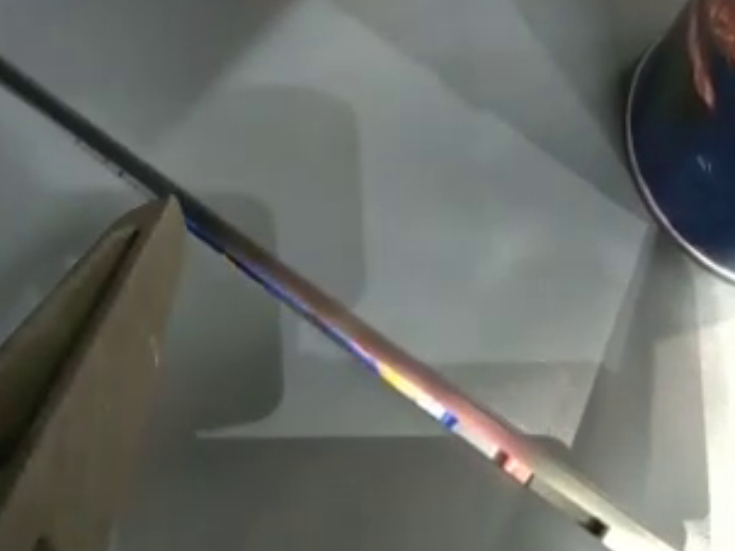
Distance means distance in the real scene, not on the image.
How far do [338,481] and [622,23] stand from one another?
11.3cm

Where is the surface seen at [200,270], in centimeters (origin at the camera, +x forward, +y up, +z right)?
(15.5, 0.1, -3.1)

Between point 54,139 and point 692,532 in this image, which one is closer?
point 692,532

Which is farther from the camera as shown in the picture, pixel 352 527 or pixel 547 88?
pixel 547 88

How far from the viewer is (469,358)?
15.0 centimetres

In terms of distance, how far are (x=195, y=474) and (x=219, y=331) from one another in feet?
0.085

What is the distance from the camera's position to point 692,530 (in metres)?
0.141

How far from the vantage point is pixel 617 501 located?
5.63 inches

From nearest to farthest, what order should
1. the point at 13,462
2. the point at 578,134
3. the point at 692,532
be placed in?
the point at 13,462
the point at 692,532
the point at 578,134

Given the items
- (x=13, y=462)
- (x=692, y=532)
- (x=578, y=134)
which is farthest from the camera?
(x=578, y=134)

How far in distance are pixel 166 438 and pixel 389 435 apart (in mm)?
40

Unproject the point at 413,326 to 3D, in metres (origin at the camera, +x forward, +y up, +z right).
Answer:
(0.152, -0.010, 0.009)

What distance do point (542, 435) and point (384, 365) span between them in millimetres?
32

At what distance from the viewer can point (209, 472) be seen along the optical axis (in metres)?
0.145

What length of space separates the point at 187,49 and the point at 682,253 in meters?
0.109

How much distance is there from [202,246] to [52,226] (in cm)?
2.9

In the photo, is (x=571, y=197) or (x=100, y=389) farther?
(x=571, y=197)

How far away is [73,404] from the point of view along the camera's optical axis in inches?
3.60

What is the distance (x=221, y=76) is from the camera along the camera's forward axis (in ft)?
0.547

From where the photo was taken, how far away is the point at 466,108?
0.539ft

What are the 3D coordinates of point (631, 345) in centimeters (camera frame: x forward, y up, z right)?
(15.1, -1.4, 5.1)

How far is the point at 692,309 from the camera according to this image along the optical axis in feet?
0.501

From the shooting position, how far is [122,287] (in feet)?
0.346
